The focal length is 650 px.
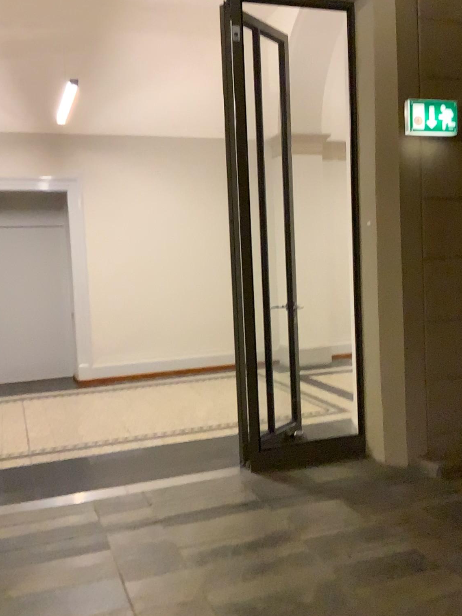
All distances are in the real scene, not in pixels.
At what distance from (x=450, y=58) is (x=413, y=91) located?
379 millimetres

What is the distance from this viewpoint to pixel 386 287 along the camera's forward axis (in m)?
4.29

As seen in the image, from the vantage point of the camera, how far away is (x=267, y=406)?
4.48m

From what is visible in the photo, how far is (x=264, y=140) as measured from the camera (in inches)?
184

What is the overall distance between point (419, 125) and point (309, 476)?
237 centimetres

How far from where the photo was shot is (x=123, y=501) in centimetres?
387

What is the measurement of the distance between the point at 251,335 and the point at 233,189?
97 cm

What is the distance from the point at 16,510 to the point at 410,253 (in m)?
2.91

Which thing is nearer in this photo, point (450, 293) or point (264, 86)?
point (450, 293)

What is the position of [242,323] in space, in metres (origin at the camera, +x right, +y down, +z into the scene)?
(0.08, 0.11, 4.33)

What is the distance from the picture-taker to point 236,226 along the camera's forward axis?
13.9 feet

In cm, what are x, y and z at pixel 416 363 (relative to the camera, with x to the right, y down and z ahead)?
(125, 37, 433)

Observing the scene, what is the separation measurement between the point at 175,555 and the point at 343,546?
812 millimetres

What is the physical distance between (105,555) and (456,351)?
2632mm

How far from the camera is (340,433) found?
471 centimetres

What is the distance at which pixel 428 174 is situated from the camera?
167 inches

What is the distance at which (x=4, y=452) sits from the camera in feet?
15.9

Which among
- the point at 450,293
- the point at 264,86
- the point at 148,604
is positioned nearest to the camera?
the point at 148,604

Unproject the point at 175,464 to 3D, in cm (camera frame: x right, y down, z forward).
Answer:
(-38, 106, 443)

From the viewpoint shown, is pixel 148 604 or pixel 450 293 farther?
pixel 450 293

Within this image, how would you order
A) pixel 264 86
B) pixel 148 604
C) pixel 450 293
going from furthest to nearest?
1. pixel 264 86
2. pixel 450 293
3. pixel 148 604

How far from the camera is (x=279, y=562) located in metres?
3.03

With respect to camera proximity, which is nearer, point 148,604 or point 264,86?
point 148,604
